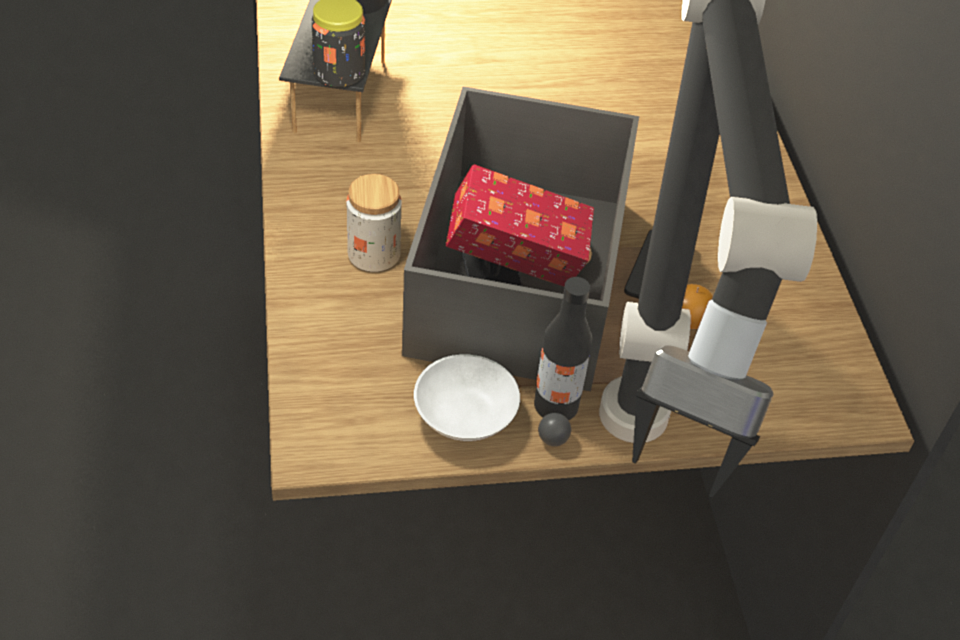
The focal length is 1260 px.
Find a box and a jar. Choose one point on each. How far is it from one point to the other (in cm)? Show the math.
Box: pixel (520, 226), depth ≈ 159.3 cm
Jar: pixel (374, 222), depth ≈ 172.5 cm
Gap across the image ≈ 19.7 cm
Depth gap = 172.5 - 159.3 = 13.2 cm
Straight-line distance = √(gap across the image² + depth gap²) = √(19.7² + 13.2²) = 23.7 cm
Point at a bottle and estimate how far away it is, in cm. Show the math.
Position in the image: (565, 354)
Edges: (543, 344), (589, 352)
Size in the image = √((589 - 543)² + (352 - 344)²) = 47 px
Actual size ≈ 5.7 cm
Depth = focal length × actual size / size in the image = 1260 × 5.7 / 47 = 152.8 cm
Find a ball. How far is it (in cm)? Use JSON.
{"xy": [554, 429], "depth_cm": 159.2}
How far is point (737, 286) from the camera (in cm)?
114.9
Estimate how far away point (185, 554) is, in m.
2.472
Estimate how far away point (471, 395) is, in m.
1.660
